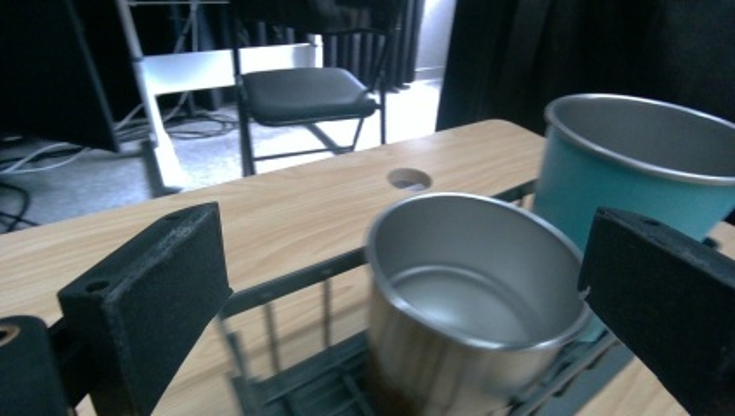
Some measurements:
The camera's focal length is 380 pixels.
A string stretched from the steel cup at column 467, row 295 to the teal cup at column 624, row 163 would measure 8.3 cm.
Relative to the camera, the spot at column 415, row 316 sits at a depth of 10.8 cm.
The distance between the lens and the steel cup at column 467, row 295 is 17.3 cm.
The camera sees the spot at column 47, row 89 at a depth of 132.4 cm.
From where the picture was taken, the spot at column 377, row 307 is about 12.7 cm away.
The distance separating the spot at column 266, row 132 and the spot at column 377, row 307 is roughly 182.6 cm.
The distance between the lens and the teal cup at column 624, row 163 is 13.7 cm.
